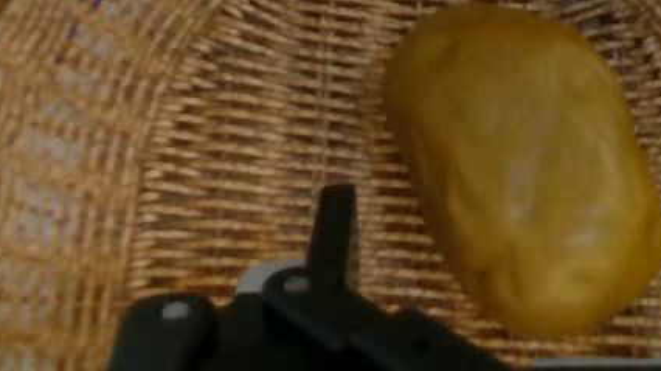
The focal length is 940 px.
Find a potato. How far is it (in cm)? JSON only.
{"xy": [526, 165], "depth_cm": 22.9}
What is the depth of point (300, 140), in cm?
28.7
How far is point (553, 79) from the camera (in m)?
0.238
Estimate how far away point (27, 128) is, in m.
0.261
